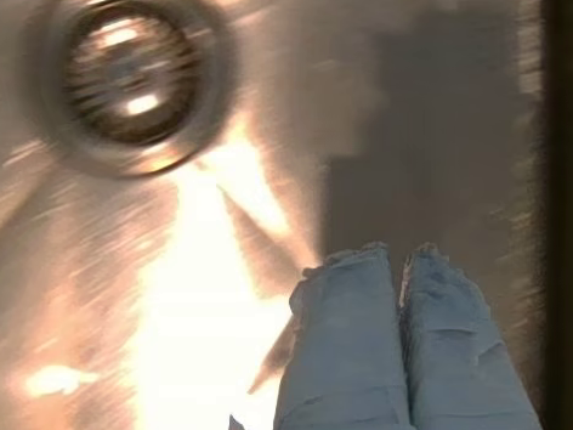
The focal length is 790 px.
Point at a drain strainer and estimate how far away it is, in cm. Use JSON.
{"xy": [132, 54], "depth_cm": 46.0}
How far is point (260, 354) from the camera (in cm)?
46.5
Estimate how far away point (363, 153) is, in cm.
46.8
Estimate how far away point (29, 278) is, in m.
0.467
